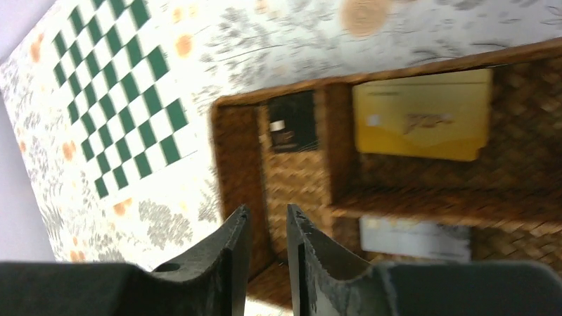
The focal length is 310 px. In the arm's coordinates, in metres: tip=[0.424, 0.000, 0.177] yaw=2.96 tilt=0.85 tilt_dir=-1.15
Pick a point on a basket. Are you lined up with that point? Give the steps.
Basket: pixel (498, 193)
Spot straight below the gripper: (342, 172)
Error right in the image: about 0.103 m
Error up in the image: about -0.013 m
Image right, in the arm's axes = (cos(yaw), sin(yaw)) = (cos(2.96), sin(2.96)) = (-0.984, 0.181)
Image up, in the arm's axes = (-sin(yaw), cos(yaw)) = (-0.181, -0.984)
Move = error right * image right + error up * image up = 0.103 * (-0.984, 0.181) + (-0.013) * (-0.181, -0.984) = (-0.099, 0.031) m
New position = tip + move = (0.424, 0.000) + (-0.099, 0.031) = (0.325, 0.031) m
Distance to move = sqrt((-0.099)^2 + 0.031^2) = 0.104 m
Lined up (within 0.02 m)? 0.104 >= 0.02, so no
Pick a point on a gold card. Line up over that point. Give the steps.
Gold card: pixel (421, 114)
Spot straight below the gripper: (342, 172)
Error right in the image: about 0.048 m
Error up in the image: about 0.043 m
Image right, in the arm's axes = (cos(yaw), sin(yaw)) = (cos(2.96), sin(2.96)) = (-0.984, 0.181)
Image up, in the arm's axes = (-sin(yaw), cos(yaw)) = (-0.181, -0.984)
Move = error right * image right + error up * image up = 0.048 * (-0.984, 0.181) + 0.043 * (-0.181, -0.984) = (-0.055, -0.034) m
New position = tip + move = (0.424, 0.000) + (-0.055, -0.034) = (0.369, -0.034) m
Distance to move = sqrt((-0.055)^2 + (-0.034)^2) = 0.065 m
Already lined up (within 0.02 m)? 0.065 >= 0.02, so no
